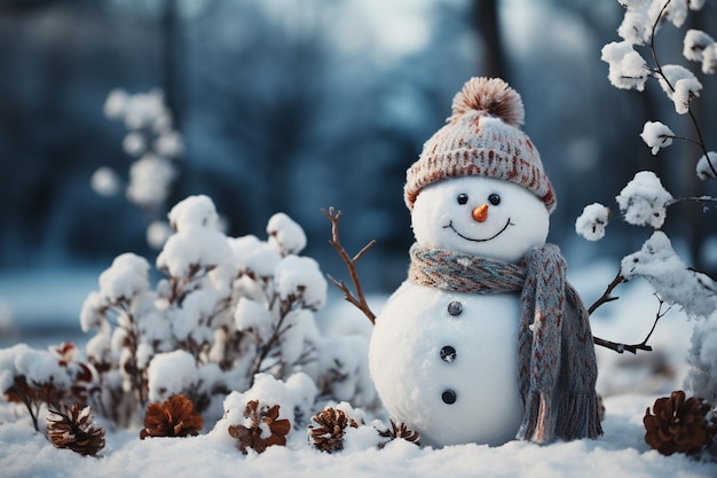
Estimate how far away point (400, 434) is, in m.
1.78
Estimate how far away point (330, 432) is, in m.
1.77
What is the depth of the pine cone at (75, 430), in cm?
177.9
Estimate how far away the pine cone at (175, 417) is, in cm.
182.8
